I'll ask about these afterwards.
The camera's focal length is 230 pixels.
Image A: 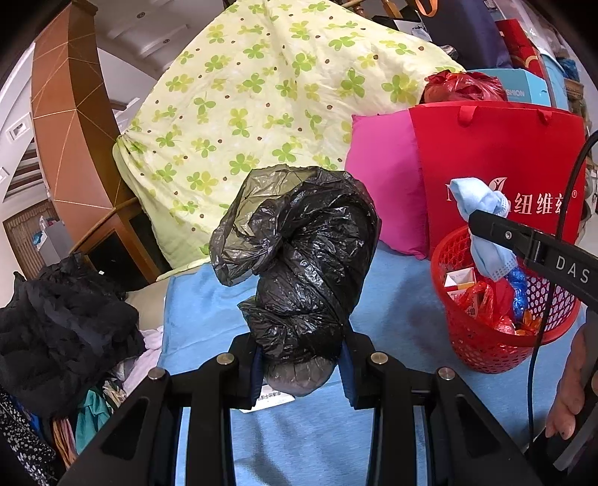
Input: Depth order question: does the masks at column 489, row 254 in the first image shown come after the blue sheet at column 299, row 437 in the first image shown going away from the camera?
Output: No.
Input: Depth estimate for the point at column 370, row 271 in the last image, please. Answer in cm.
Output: Somewhere near 51.7 centimetres.
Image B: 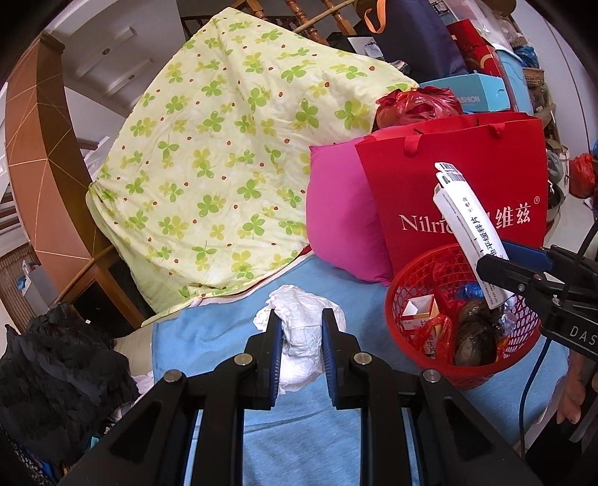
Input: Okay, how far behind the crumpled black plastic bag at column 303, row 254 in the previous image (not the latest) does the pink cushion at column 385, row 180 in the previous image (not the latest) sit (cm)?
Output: Close to 38.7 centimetres.
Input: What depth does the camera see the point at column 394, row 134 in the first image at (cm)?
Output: Maybe 45.2 centimetres.
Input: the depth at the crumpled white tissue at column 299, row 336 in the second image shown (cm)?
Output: The depth is 10.4 centimetres.
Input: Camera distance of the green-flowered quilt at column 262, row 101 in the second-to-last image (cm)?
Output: 83.7 centimetres.
